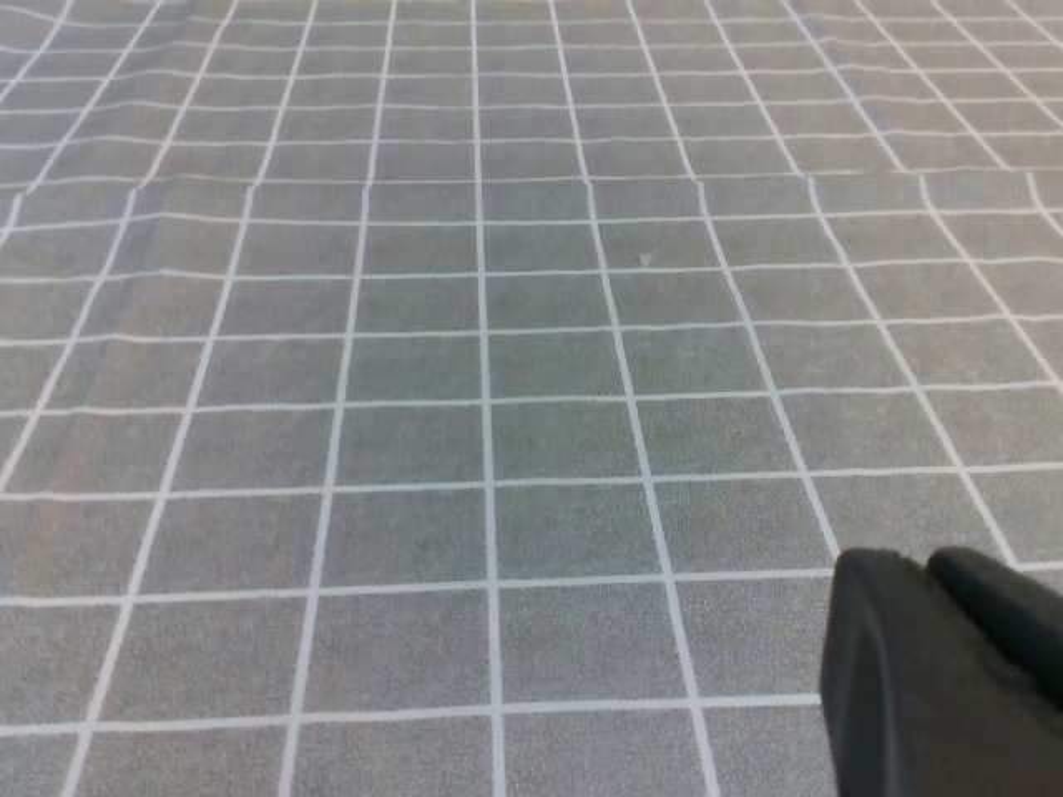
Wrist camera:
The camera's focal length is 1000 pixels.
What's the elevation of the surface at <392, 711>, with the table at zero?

0 centimetres.

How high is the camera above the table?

22 centimetres.

